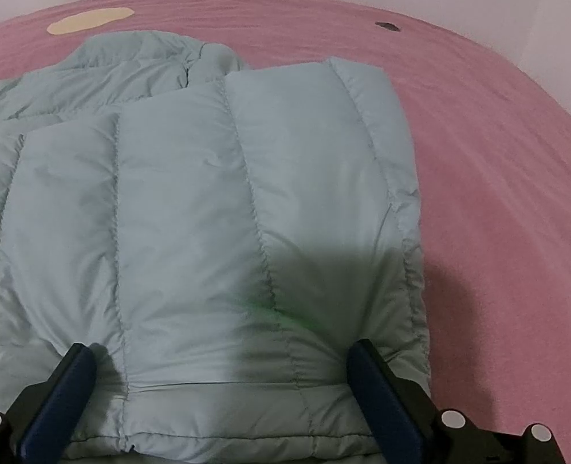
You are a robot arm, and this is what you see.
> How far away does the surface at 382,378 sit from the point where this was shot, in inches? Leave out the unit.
3.2
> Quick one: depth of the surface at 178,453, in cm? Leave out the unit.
7.3
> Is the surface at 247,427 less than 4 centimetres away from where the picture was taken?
no
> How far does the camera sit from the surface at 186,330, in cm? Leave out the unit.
9.5
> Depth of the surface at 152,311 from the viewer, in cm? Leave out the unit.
9.7
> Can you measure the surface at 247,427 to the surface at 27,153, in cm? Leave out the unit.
15.4
